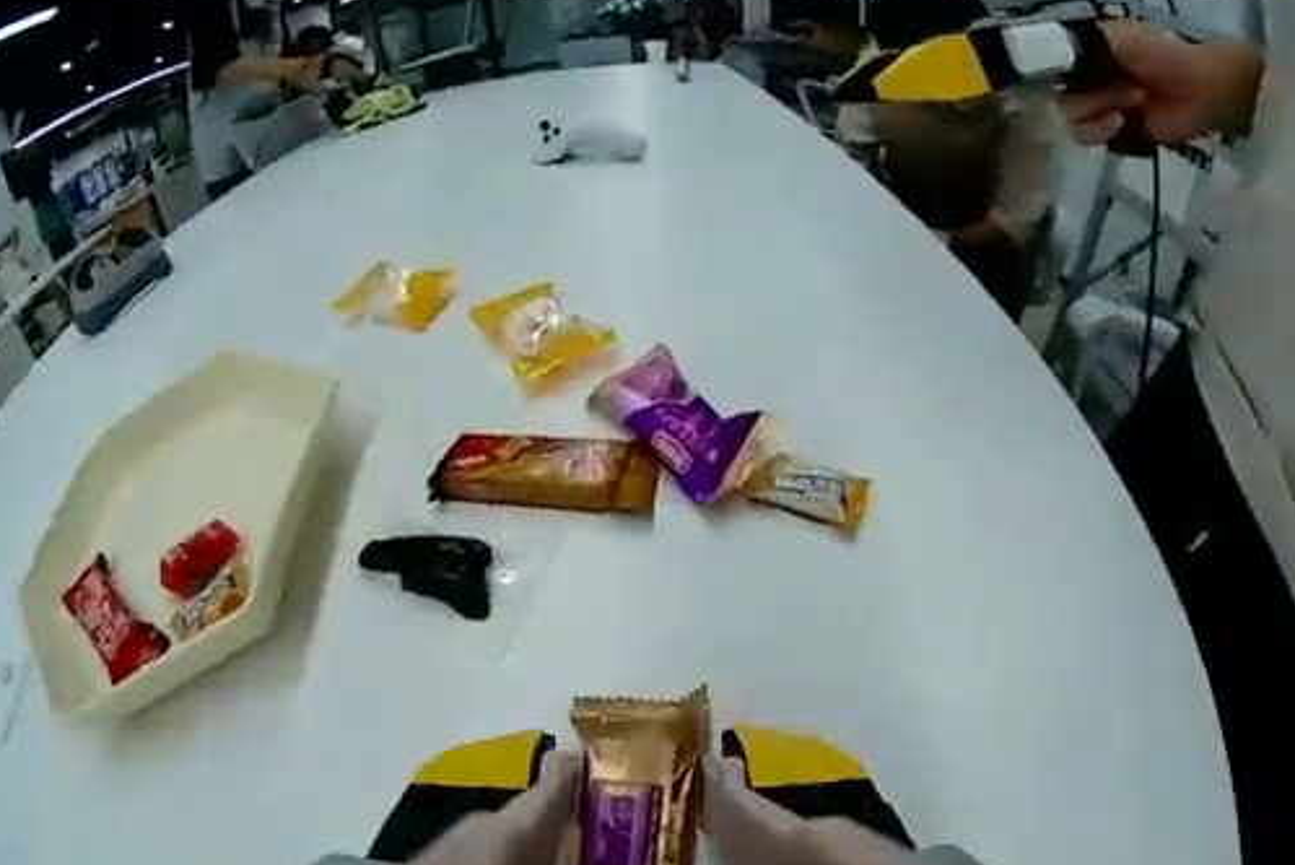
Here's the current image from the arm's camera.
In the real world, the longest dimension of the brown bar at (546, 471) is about 85 mm.
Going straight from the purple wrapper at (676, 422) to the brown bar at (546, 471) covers 51 mm.
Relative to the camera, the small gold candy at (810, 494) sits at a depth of 186 mm.
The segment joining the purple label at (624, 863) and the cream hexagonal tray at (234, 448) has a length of 268 mm.
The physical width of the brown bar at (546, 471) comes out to 27 mm.
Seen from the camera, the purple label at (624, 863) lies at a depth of 101 mm.
